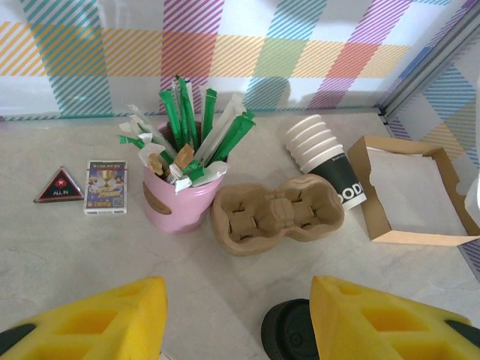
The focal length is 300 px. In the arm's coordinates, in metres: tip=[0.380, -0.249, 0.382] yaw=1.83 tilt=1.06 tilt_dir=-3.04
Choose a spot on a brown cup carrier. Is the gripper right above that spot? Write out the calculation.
Brown cup carrier: pixel (277, 217)
Where the gripper would land: (161, 353)
Gap right in the picture ≈ 0.146 m
Gap up in the picture ≈ 0.179 m
Picture right, in the arm's axes = (cos(yaw), sin(yaw)) = (cos(1.83), sin(1.83)) = (-0.256, 0.967)
Picture up, in the arm's axes = (-sin(yaw), cos(yaw)) = (-0.967, -0.256)
Move = gap right × picture right + gap up × picture up = 0.146 × (-0.256, 0.967) + 0.179 × (-0.967, -0.256) = (-0.210, 0.095) m
Target = tip + move = (0.380, -0.249) + (-0.210, 0.095) = (0.170, -0.154) m
Length of the move = √((-0.210)² + 0.095²) = 0.230 m
Lined up (within 0.02 m)? 0.230 ≥ 0.02, so no
